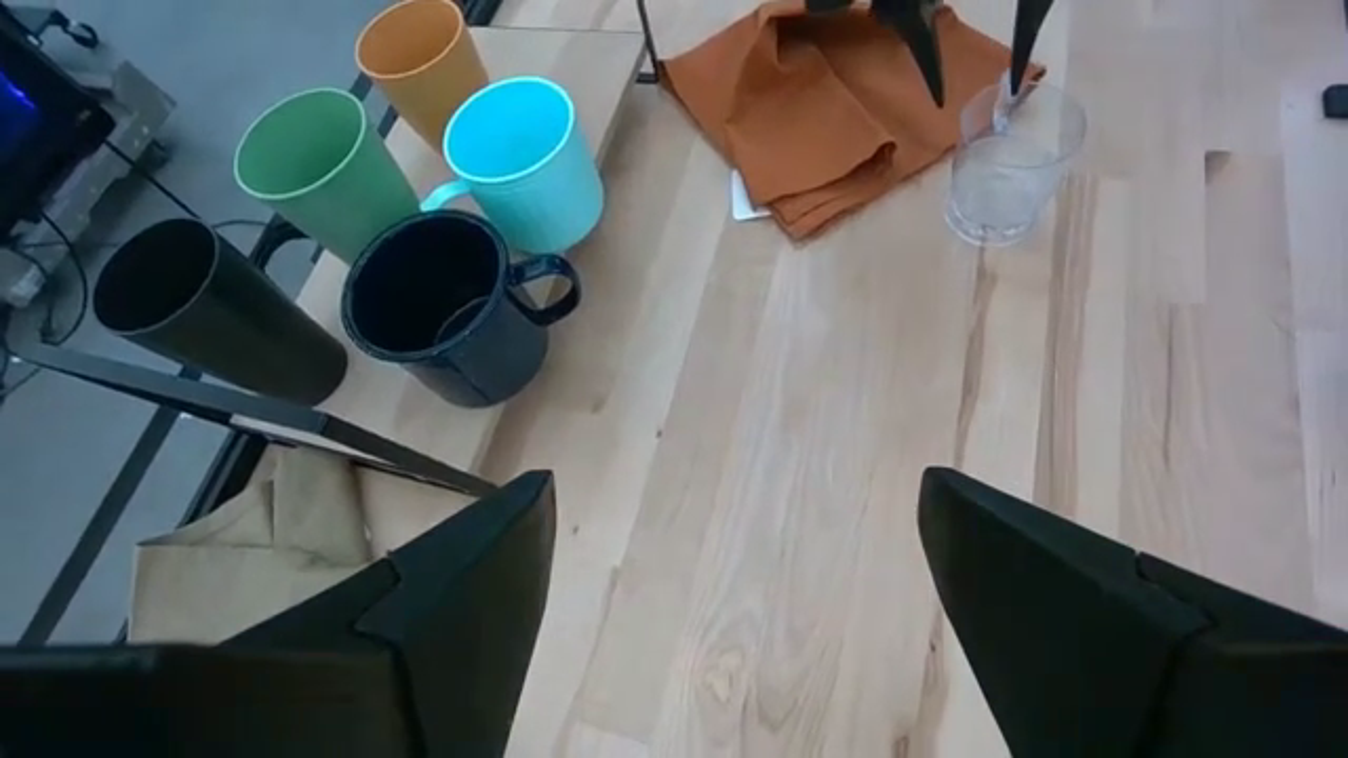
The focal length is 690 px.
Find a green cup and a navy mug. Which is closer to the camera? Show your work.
Green cup: at (340, 175), depth ≈ 39.1 cm
Navy mug: at (443, 316), depth ≈ 46.6 cm
Depths: 39.1 < 46.6
Closer: green cup
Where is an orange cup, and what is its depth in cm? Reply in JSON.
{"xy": [418, 60], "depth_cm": 49.1}
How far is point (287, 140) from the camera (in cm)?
42.9
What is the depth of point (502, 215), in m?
0.44
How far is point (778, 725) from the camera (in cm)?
38.2
